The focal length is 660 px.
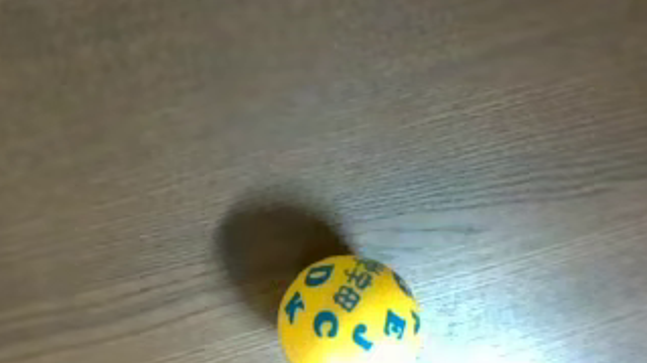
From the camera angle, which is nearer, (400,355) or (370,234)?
(400,355)

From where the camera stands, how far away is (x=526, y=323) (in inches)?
15.38

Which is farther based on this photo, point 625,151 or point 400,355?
point 625,151

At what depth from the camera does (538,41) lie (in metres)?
0.36

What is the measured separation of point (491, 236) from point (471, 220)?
0.02 m

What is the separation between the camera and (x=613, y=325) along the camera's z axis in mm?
409

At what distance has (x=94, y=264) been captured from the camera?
1.012ft

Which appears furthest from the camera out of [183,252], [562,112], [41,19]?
[562,112]

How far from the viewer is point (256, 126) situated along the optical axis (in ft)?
1.06

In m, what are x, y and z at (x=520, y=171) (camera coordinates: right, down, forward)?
(0.101, -0.005, 0.371)

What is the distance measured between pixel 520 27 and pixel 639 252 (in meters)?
0.15

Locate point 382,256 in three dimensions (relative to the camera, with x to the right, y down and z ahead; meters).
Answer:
(0.029, 0.039, 0.355)

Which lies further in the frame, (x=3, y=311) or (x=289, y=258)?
(x=289, y=258)

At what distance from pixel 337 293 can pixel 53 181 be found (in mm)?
141

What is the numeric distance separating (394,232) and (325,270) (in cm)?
6.2

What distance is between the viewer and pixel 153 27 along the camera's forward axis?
0.30m

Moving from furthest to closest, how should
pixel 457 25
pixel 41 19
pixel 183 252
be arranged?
pixel 457 25
pixel 183 252
pixel 41 19

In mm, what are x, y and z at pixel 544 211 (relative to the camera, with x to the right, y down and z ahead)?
(116, 17, 381)

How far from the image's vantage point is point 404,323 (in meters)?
0.30

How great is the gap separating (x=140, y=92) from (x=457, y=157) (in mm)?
166

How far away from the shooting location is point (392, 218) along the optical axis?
353 millimetres

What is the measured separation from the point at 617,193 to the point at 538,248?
53mm

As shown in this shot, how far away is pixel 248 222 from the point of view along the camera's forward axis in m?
0.33
